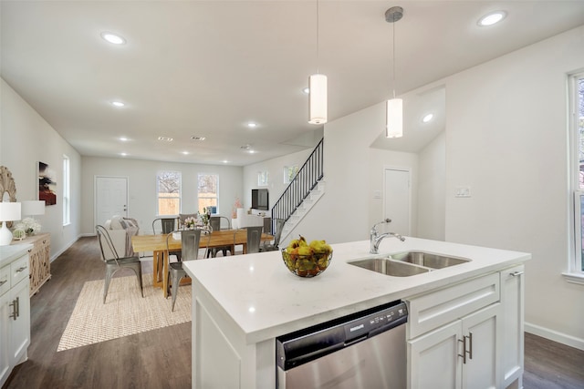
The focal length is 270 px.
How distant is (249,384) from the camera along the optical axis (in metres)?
0.86

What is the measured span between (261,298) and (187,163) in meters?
10.3

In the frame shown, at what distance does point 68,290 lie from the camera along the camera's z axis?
148 inches

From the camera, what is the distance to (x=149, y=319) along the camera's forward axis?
9.68 ft

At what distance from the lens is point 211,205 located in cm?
1109

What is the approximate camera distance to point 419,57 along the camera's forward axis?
2.77 meters

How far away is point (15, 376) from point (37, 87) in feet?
10.8

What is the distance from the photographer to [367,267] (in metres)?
1.84

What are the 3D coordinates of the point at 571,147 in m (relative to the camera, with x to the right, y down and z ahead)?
(2.46, -0.42, 2.40)

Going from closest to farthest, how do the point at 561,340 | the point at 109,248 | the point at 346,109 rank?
the point at 561,340, the point at 109,248, the point at 346,109

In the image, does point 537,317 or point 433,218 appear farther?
point 433,218

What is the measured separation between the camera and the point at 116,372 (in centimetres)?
207

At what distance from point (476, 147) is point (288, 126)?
3.22m

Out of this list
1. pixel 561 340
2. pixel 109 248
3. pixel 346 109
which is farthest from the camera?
pixel 346 109

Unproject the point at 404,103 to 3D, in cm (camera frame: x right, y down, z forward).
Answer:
(154, -125, 374)

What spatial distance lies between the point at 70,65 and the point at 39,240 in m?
2.37

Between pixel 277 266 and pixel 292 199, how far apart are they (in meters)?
5.92

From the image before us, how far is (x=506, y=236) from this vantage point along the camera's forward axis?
2756 mm

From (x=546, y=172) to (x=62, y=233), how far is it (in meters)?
8.39

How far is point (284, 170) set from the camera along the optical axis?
28.6ft

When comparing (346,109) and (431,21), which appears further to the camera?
(346,109)

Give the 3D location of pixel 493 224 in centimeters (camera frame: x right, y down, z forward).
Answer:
(210, 31, 285)

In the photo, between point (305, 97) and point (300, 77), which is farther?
point (305, 97)
